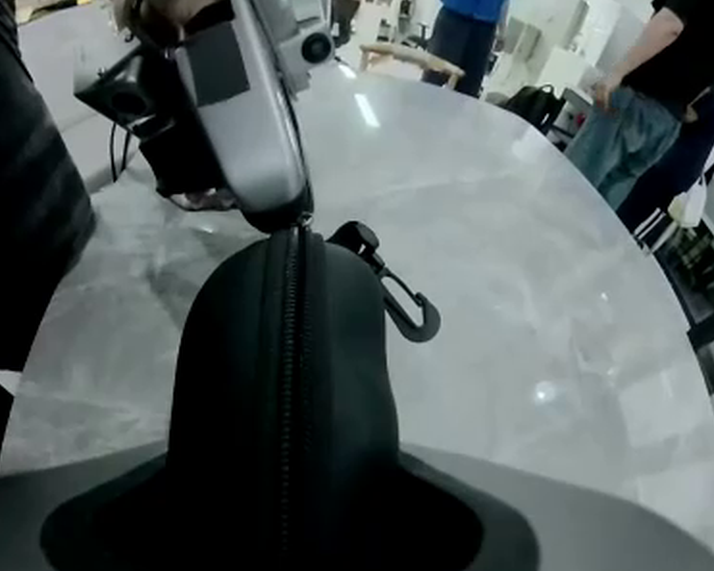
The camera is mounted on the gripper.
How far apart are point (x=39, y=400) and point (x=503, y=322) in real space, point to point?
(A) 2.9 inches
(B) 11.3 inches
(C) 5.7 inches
(B) 11.3 inches

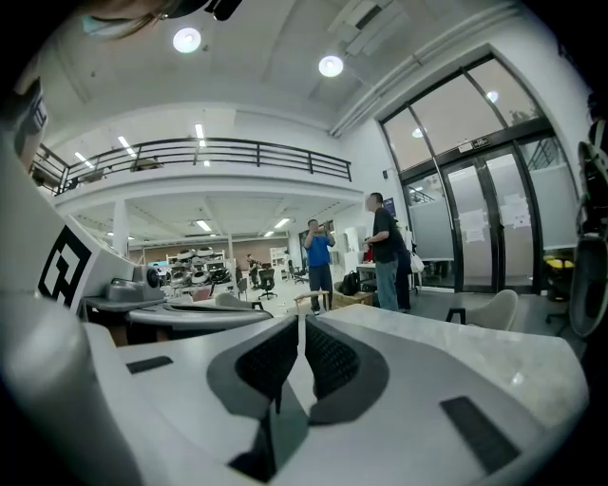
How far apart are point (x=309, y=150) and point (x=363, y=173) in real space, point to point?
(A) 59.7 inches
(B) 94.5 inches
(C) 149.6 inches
(A) 59.7 inches

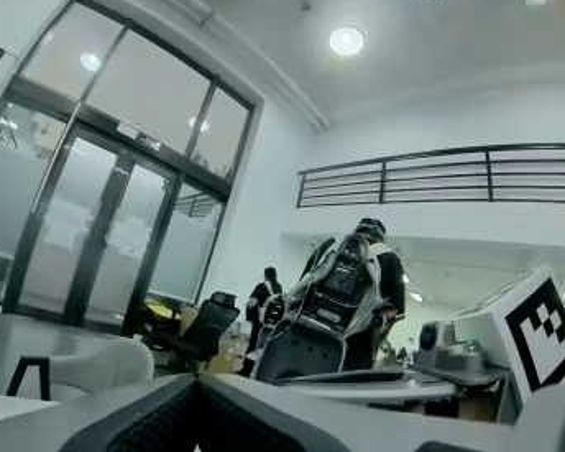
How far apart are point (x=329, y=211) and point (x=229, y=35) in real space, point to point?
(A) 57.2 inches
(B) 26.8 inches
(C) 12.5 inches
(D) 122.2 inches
(D) 122.2 inches

